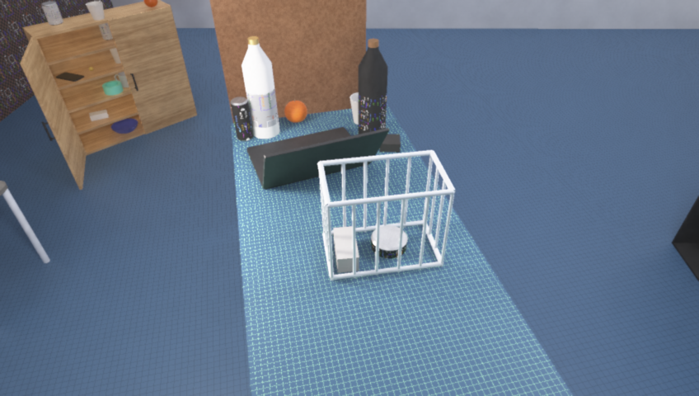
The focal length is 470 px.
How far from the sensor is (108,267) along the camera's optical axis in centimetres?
218.8

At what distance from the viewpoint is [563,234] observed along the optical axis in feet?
7.606

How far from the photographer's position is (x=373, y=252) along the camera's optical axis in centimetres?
110.0

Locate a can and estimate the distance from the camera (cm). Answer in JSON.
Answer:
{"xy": [241, 119], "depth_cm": 144.3}

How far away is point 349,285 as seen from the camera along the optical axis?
1024 millimetres

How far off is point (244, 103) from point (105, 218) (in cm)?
148.2

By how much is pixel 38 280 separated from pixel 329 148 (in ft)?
5.724

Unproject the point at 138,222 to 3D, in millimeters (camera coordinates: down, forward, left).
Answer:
(127, 2437, 1105)

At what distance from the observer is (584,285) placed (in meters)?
2.065

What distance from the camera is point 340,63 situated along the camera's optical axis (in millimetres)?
1908

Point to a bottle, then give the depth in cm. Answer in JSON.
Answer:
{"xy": [372, 90], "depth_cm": 136.9}

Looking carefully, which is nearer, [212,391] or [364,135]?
[364,135]

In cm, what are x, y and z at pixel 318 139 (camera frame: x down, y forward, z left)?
(-18.7, 148.0, 9.8)

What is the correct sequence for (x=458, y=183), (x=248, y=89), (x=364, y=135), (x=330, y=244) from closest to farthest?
(x=330, y=244)
(x=364, y=135)
(x=248, y=89)
(x=458, y=183)

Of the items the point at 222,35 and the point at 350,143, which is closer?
the point at 350,143

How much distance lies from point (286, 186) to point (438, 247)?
46.2 cm

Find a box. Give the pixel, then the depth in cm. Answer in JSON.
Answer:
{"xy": [391, 143], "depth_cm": 141.6}

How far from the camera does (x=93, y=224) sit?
2.427 metres

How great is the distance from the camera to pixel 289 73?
6.175 ft

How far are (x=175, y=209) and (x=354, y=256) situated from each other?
1786 mm
